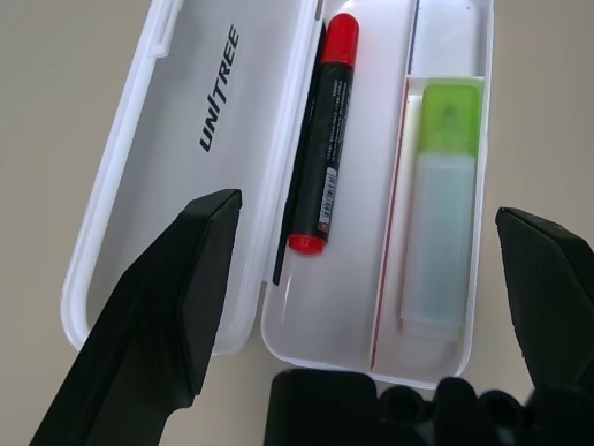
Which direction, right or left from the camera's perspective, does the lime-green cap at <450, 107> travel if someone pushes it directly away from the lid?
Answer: Right
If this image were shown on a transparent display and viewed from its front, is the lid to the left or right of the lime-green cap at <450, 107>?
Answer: Left
